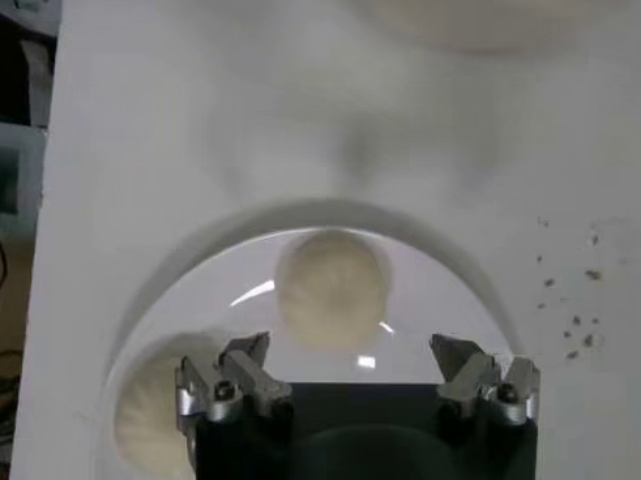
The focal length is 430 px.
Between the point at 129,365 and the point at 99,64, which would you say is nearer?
the point at 129,365

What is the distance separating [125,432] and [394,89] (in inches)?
12.51

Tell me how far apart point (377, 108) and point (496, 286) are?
0.176 m

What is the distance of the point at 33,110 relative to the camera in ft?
2.594

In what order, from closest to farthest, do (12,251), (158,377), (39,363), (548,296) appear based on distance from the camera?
1. (158,377)
2. (39,363)
3. (548,296)
4. (12,251)

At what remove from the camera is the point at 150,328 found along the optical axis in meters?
0.305

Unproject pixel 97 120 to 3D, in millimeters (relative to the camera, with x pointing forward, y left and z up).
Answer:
(328, 170, 91)

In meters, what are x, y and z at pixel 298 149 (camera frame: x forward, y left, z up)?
(0.340, 0.017, 0.072)

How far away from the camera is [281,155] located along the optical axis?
1.112ft

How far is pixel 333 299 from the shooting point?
0.972ft

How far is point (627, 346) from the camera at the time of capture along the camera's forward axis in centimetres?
36.0

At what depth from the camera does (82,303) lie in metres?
0.324

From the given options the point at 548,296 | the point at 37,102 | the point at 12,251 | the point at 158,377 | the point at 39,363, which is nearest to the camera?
the point at 158,377

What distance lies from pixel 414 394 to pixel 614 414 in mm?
313

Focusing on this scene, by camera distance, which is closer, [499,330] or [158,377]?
[158,377]

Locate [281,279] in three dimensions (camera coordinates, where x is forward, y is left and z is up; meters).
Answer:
(0.315, 0.028, -0.029)

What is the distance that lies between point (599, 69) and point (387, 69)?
0.190 metres

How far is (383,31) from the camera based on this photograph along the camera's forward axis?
34.8 centimetres

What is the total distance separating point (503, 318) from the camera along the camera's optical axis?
35.1 cm

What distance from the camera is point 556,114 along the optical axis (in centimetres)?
35.9

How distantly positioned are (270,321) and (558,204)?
0.259m

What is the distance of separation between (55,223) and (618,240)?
0.459m

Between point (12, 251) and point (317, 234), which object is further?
point (12, 251)
